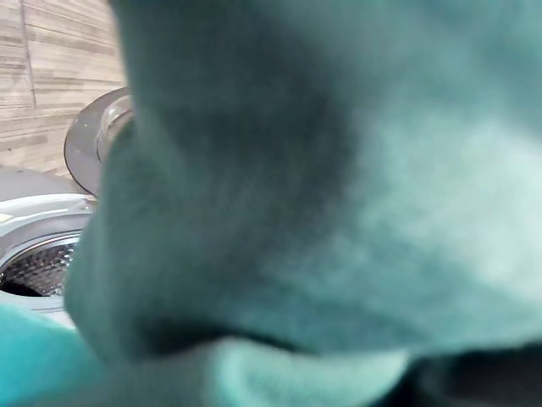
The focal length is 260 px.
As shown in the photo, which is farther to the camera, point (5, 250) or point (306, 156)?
point (5, 250)

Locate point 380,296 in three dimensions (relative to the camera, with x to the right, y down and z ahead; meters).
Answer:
(0.025, 0.020, 0.061)

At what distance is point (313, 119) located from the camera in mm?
57

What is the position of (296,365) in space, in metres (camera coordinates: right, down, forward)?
(0.005, 0.037, 0.062)

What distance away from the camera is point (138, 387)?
6.4cm

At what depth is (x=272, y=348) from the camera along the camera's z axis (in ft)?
0.207

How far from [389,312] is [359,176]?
0.033m

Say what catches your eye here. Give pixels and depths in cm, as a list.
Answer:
- cloth [339,170]: 5.9 cm

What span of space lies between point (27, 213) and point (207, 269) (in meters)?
0.726

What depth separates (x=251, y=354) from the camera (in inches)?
2.41

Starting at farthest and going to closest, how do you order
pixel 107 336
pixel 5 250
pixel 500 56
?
pixel 5 250 > pixel 107 336 > pixel 500 56

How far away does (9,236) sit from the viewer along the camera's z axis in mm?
498

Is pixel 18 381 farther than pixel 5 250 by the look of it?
No

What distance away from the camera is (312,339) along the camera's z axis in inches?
2.50

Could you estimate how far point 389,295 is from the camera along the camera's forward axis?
6.1 cm

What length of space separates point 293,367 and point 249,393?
1.2 centimetres

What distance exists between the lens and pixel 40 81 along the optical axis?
796mm

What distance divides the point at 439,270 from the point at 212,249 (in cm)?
5.4
